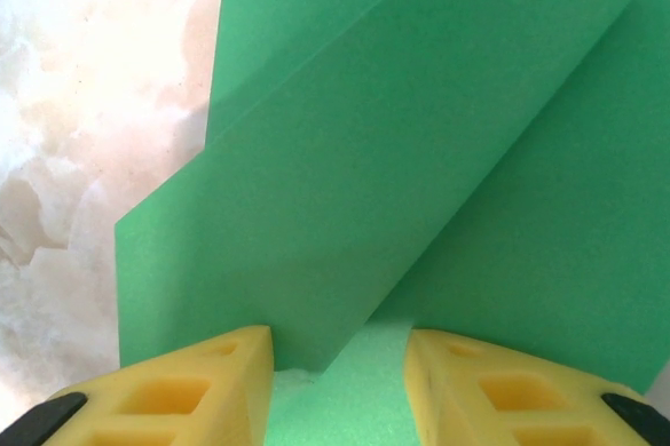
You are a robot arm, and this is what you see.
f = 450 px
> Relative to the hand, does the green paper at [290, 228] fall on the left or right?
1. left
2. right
1
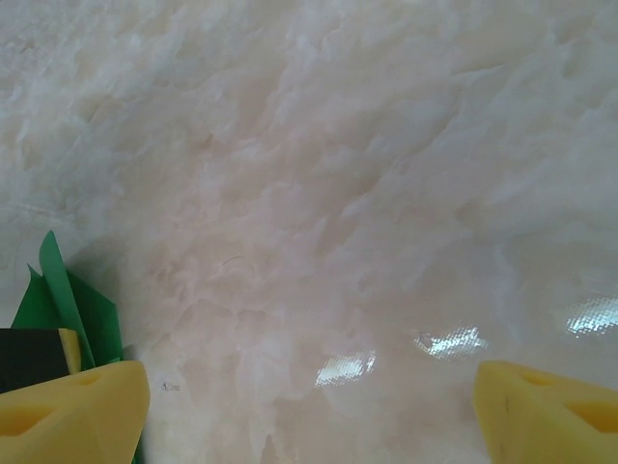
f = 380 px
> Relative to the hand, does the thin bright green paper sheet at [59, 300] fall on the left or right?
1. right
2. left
2
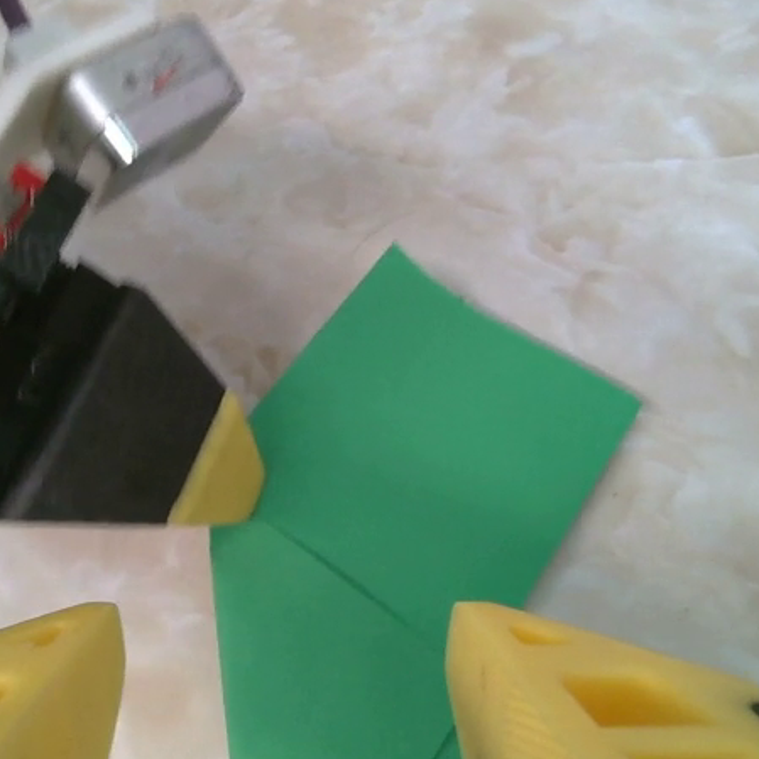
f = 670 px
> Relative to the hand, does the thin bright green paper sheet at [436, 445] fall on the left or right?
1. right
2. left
1
